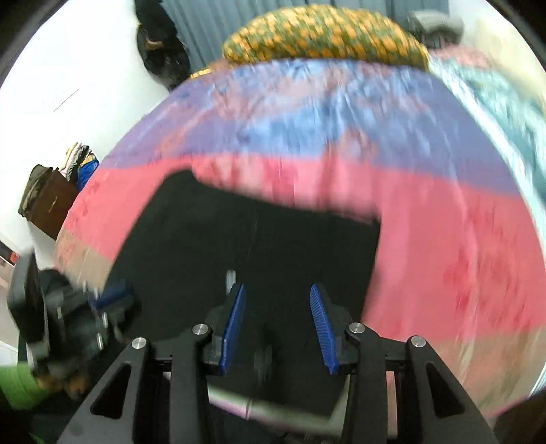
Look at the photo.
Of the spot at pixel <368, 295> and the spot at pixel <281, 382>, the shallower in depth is the spot at pixel <281, 382>.
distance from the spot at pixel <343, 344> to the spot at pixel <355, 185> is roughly 25.5 centimetres
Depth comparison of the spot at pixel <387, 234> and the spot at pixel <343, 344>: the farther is the spot at pixel <387, 234>.
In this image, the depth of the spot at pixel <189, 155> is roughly 40.0 centimetres.
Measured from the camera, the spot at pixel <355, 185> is 27.7 centimetres away.
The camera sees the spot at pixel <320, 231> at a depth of 20.1 centimetres.
